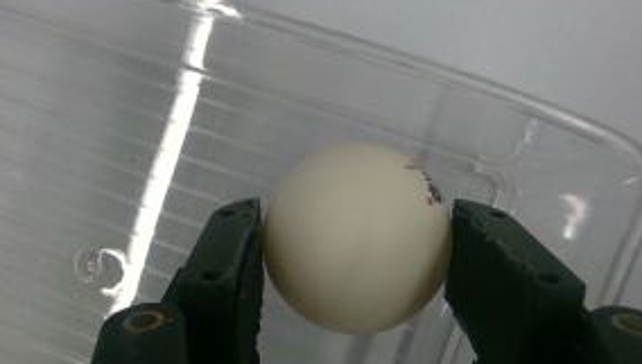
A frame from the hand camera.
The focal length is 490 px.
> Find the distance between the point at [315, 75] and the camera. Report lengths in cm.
Roughly 17.4 centimeters.
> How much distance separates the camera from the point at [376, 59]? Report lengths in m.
Roughly 0.173 meters.
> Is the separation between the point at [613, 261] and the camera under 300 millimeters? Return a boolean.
True
